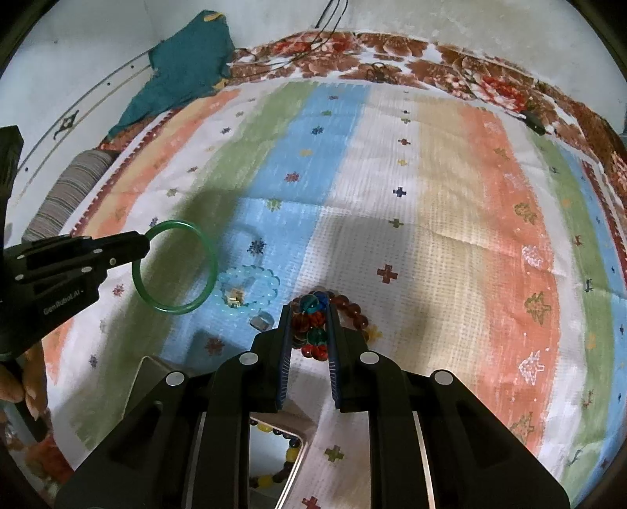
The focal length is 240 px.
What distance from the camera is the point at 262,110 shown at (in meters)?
0.424

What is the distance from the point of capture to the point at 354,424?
0.529 ft

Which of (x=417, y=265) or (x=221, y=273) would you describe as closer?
(x=417, y=265)

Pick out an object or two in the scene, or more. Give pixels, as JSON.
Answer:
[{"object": "multicoloured bead bracelet", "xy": [314, 325]}]

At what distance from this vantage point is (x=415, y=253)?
8.97 inches

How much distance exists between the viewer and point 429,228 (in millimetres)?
240

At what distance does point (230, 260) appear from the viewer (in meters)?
0.260

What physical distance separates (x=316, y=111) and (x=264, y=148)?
134mm

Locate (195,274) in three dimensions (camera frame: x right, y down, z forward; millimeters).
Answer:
(-135, 21, 256)

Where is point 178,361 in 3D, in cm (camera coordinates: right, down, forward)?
(-13.9, 10.9, 20.5)

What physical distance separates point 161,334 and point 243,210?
182 millimetres

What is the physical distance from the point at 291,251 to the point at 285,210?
5.8cm

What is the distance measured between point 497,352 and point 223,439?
0.240m

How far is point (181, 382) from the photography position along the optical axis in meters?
0.062

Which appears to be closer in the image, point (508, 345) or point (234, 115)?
point (508, 345)

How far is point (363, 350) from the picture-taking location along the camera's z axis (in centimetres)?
8.9

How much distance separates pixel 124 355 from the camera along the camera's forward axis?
20.7cm

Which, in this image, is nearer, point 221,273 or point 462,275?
point 462,275
